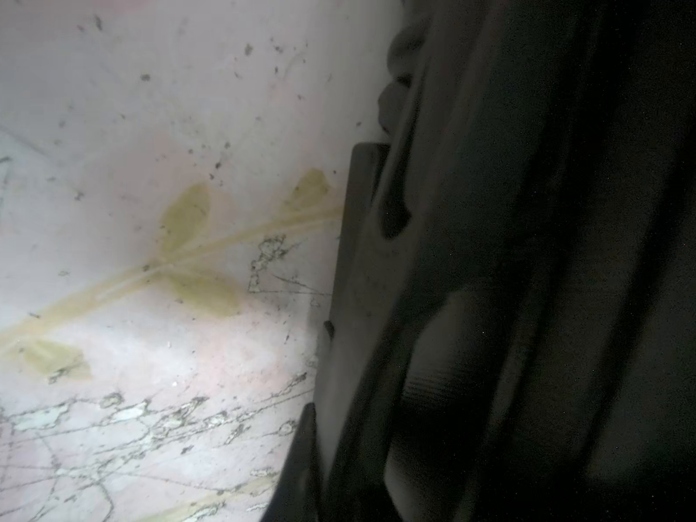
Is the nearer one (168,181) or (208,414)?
(168,181)

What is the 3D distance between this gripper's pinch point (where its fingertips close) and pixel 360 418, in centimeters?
3.7

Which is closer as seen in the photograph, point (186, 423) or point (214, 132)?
point (214, 132)

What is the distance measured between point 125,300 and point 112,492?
0.259ft

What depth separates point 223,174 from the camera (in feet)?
0.32

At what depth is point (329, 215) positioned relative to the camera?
12.0cm

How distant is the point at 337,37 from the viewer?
9.9cm

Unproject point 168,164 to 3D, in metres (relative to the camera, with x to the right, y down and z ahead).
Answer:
(-0.056, -0.028, 0.088)

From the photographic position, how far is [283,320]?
0.412ft

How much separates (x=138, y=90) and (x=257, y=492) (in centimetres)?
17.2

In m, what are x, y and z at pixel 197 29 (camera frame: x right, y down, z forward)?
(-0.044, -0.062, 0.081)

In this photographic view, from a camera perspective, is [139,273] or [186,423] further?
[186,423]

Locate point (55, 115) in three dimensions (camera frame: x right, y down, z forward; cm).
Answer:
(-7.8, -3.6, 7.2)

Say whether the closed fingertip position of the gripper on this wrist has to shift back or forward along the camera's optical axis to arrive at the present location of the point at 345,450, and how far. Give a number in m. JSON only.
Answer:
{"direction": "back", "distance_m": 0.032}

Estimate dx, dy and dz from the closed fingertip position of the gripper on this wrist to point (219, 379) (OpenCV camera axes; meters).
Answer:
(-0.048, -0.002, 0.023)

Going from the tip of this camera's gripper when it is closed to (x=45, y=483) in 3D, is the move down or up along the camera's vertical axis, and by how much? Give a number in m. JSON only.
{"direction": "down", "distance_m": 0.026}

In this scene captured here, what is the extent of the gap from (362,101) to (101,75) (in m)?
0.08

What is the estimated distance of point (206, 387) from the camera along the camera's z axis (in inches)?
4.63

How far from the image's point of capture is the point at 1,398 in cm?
8.6

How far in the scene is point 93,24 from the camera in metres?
0.07

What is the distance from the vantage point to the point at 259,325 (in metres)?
0.12

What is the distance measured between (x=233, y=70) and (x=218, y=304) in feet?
0.25

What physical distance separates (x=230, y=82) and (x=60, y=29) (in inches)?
1.62

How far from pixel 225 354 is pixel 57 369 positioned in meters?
0.05

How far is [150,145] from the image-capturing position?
0.275ft
